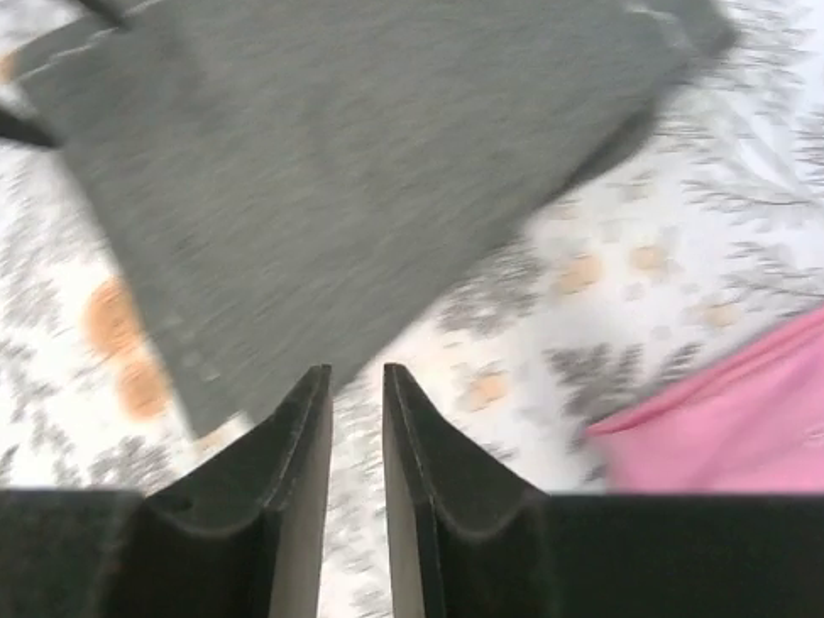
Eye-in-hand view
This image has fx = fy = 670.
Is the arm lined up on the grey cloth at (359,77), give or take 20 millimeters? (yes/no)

no

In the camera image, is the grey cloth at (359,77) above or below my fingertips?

above

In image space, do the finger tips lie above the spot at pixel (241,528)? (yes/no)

yes

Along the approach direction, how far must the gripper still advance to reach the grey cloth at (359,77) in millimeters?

around 194 millimeters

